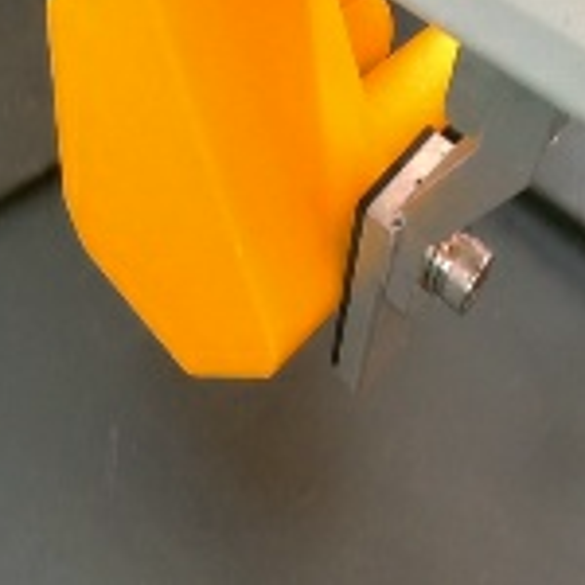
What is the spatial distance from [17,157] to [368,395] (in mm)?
144

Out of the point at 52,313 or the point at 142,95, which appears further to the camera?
the point at 52,313

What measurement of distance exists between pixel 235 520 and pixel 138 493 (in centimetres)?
2.9

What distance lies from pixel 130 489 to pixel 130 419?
19 mm

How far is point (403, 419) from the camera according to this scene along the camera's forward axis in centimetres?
19.8

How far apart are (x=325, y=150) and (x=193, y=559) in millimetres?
92

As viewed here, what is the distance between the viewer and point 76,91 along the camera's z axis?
0.123 metres

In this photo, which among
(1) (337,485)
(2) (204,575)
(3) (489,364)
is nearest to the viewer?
(2) (204,575)

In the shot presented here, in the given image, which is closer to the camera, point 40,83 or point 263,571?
point 263,571

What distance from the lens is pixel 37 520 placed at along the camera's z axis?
16.2 centimetres

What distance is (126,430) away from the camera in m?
0.182

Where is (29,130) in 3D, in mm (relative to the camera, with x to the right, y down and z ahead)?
(-100, -46, 224)

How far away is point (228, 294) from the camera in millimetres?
124

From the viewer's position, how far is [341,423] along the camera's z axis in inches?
7.65

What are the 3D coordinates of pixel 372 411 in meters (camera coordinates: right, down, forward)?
(0.025, 0.029, 0.198)

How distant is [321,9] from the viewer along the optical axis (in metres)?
0.126

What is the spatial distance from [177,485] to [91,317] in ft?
0.190

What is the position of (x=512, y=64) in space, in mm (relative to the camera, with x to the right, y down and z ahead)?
(24, -19, 72)

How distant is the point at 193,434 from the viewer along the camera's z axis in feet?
0.605

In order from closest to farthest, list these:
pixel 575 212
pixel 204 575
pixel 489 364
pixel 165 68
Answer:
pixel 165 68 < pixel 204 575 < pixel 489 364 < pixel 575 212

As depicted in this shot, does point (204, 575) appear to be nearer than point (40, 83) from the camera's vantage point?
Yes

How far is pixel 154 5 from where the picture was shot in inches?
4.14

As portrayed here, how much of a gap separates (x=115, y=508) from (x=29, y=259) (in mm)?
85
